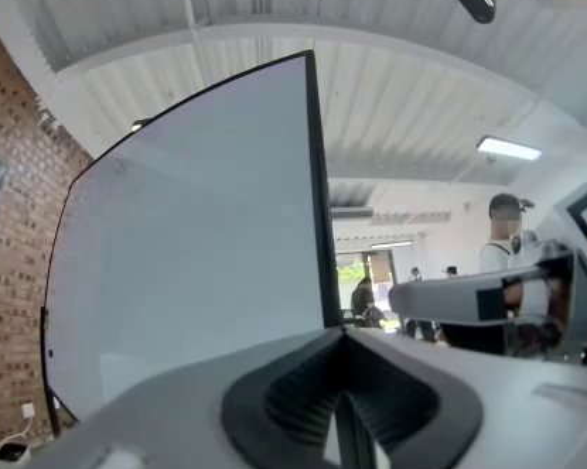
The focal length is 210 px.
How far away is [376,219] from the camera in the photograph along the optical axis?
4.063 m

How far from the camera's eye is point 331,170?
2441 mm

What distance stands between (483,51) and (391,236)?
3909 millimetres

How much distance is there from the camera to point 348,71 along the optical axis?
4.394ft

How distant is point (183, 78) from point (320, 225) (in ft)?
5.994

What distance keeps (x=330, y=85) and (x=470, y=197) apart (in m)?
3.564

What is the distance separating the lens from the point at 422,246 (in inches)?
174.11

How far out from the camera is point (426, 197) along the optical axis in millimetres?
3236

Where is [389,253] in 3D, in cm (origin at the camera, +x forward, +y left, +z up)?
(439.1, -211.1, -44.1)

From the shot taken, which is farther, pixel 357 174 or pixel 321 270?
pixel 357 174

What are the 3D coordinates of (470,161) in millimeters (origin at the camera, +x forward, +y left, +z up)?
(2270, -2449, 1024)

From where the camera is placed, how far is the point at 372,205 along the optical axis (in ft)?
11.596

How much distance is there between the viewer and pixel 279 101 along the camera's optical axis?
0.364m

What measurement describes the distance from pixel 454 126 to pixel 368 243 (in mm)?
3034

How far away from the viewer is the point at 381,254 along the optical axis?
14.376ft

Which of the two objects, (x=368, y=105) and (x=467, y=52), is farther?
(x=368, y=105)

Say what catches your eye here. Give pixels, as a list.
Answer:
- board (186, 246)

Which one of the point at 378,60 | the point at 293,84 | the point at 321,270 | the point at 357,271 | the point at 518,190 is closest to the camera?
the point at 321,270
